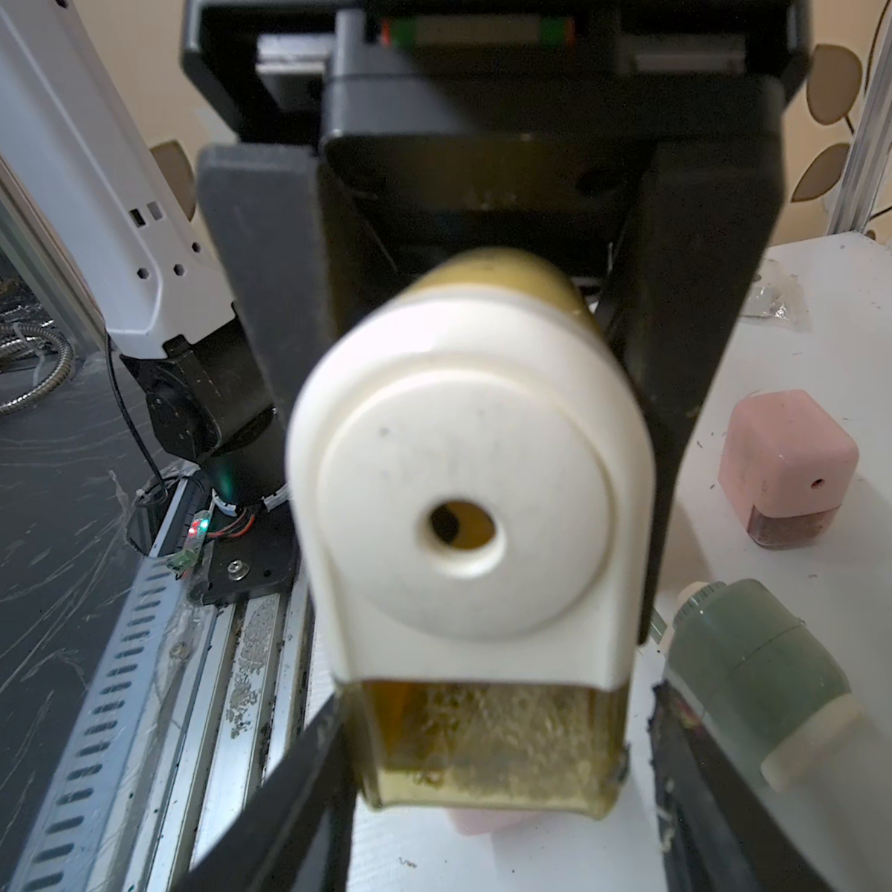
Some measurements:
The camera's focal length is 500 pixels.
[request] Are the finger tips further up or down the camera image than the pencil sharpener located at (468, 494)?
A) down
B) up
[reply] A
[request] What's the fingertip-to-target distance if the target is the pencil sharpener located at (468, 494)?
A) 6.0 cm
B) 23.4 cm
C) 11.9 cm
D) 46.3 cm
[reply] A
